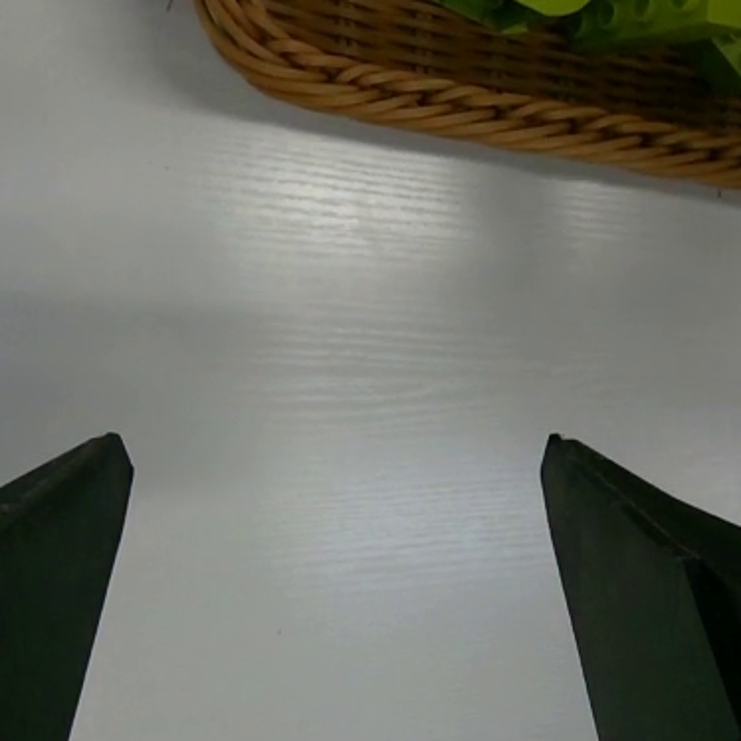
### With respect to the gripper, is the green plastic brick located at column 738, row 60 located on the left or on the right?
right

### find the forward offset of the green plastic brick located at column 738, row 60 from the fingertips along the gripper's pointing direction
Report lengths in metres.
0.184 m

